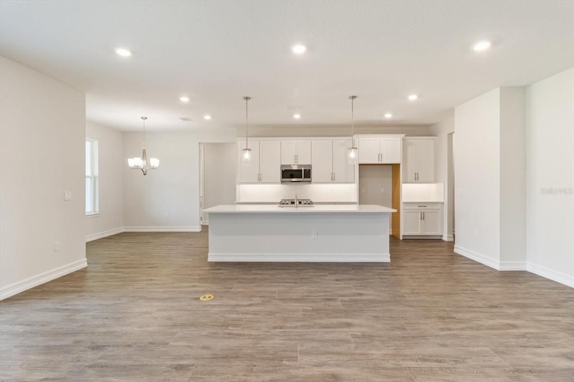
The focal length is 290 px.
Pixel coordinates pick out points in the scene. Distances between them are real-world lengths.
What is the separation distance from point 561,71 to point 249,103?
4.55 metres

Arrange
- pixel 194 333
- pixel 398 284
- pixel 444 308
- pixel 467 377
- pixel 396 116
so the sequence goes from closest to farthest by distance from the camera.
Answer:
pixel 467 377, pixel 194 333, pixel 444 308, pixel 398 284, pixel 396 116

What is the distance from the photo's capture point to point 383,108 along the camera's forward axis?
577 centimetres

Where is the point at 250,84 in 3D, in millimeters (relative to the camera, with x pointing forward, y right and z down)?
(4320, -539, -1567)

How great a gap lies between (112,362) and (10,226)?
2.53 m

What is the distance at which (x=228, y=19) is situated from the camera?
2627 mm

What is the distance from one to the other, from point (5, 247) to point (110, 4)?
301 centimetres

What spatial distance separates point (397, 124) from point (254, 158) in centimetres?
365

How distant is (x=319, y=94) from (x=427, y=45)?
1929 millimetres

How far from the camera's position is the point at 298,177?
23.8ft

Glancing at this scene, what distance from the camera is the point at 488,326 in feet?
8.72

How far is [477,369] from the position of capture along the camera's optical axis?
2047 mm

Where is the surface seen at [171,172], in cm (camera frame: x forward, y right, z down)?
(831, -327, -53)

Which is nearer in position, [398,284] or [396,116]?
[398,284]

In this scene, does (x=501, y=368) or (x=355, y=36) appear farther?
(x=355, y=36)

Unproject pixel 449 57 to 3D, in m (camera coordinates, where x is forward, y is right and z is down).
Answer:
(3.40, 1.88, -1.54)

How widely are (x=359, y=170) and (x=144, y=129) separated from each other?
5.80 meters

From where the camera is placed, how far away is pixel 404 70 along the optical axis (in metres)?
3.81

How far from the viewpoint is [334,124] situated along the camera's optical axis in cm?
729

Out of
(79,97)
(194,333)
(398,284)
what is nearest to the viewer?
(194,333)

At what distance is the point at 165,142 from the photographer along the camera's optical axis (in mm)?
8305

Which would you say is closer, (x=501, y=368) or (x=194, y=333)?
(x=501, y=368)

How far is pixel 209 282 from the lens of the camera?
394 centimetres
